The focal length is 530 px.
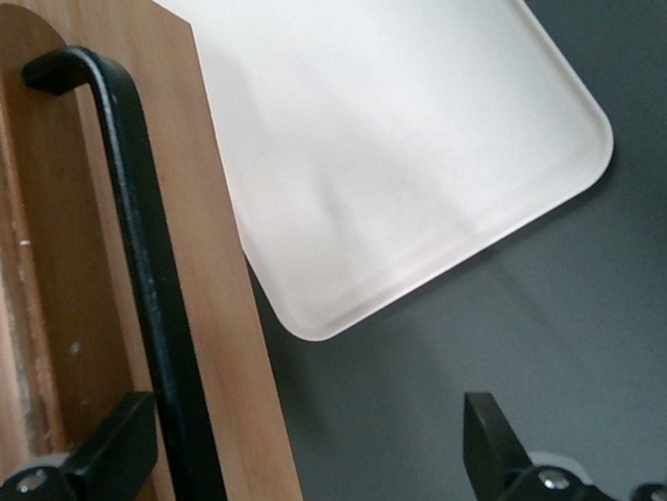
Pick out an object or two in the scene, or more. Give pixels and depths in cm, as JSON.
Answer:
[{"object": "handle", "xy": [139, 249], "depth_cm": 14.8}]

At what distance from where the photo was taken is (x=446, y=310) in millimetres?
375

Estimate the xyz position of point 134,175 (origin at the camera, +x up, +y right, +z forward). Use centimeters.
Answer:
(2.2, -5.7, 15.1)

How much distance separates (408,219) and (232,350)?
196mm

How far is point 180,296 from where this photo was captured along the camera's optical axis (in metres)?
0.155

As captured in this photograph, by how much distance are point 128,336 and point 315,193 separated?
10.06 inches

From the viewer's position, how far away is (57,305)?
146mm

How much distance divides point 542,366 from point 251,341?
0.212m

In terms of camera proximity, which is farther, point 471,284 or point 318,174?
point 318,174

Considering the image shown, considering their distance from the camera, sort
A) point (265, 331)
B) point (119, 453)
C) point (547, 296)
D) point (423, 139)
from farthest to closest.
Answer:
point (265, 331), point (423, 139), point (547, 296), point (119, 453)

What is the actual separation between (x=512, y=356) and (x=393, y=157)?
0.532 ft

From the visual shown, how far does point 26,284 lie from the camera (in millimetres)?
141

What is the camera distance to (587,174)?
0.336 meters

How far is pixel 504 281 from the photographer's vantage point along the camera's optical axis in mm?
359

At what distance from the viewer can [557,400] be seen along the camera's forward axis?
35.0 centimetres

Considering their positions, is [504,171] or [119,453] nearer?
[119,453]

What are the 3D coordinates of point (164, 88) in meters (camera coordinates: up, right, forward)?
(0.073, -0.076, 0.232)

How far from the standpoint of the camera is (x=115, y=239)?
17.4 cm
